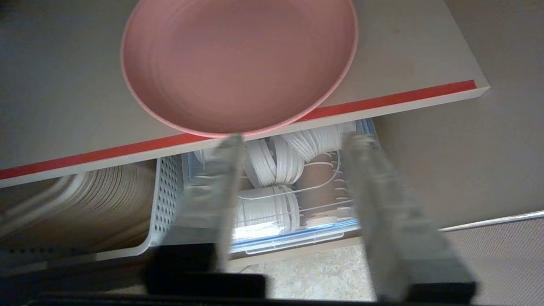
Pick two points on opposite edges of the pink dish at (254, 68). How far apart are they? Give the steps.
Physical span ~ 18.6 cm
Edge pixels: (122, 68), (348, 68)
Span in the image = 348 - 122 = 226 px
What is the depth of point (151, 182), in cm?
47.8
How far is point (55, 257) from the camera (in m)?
0.47
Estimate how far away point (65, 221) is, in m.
0.37
